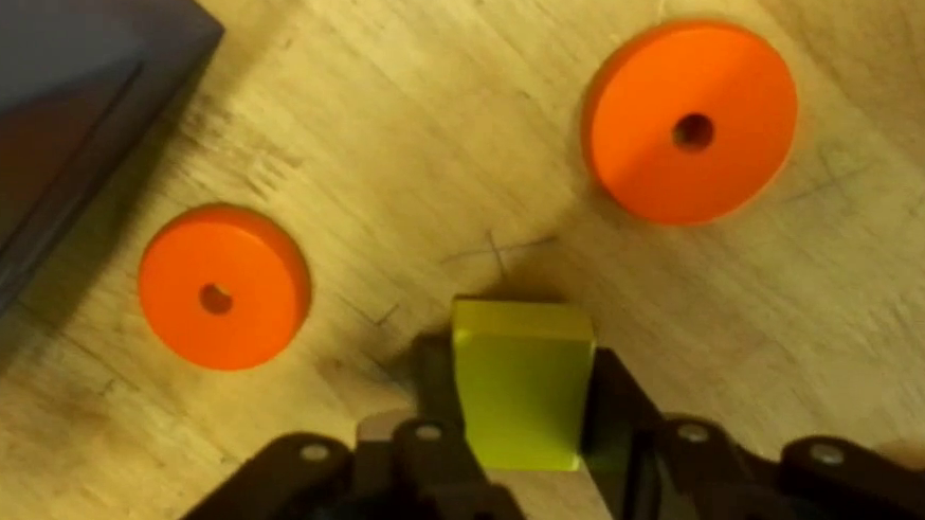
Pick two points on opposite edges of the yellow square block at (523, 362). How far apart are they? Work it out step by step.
Real size ≈ 3.6 cm
Edge pixels: (523, 302), (523, 470)
Apparent size = 470 − 302 = 168 px
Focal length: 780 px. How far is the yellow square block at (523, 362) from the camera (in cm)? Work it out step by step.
Depth = focal length × real size ÷ apparent size = 780 × 3.6 ÷ 168 = 16.7 cm
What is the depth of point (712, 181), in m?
0.143
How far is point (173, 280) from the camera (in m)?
0.165
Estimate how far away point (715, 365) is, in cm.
16.9
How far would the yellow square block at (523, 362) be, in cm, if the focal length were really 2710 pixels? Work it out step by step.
Depth = focal length × real size ÷ apparent size = 2710 × 3.6 ÷ 168 = 58.1 cm
